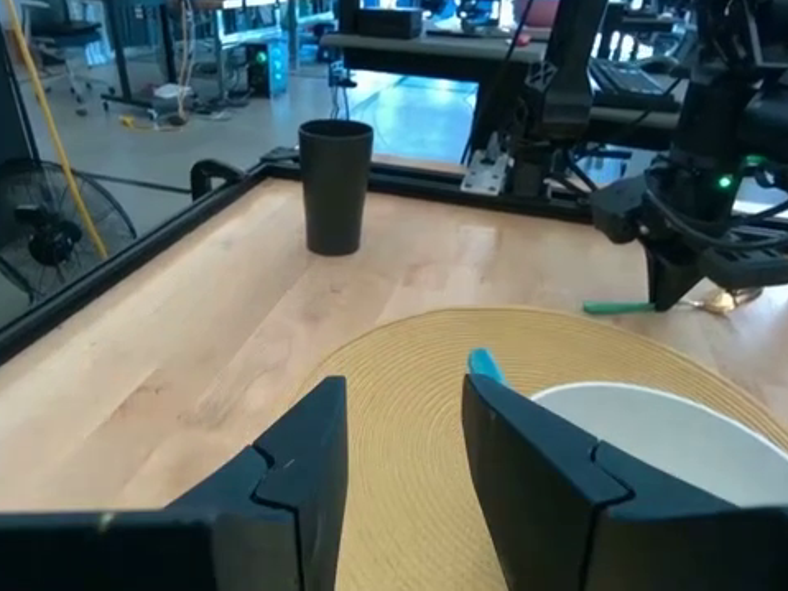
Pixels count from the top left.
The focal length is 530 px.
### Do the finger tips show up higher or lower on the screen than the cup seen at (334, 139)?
In the photo, the finger tips appear lower than the cup seen at (334, 139).

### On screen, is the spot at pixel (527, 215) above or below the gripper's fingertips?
The spot at pixel (527, 215) appears above the gripper's fingertips in the shot.

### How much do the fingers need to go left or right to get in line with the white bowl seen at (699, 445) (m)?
Just about 0.18 m right.

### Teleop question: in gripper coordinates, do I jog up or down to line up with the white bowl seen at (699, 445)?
The gripper should go down.

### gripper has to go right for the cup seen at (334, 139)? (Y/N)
N.

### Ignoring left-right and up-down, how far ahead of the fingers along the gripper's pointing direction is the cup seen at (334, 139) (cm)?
43 cm ahead.

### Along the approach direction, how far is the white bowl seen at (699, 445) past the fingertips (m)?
Approximately 0.14 m.

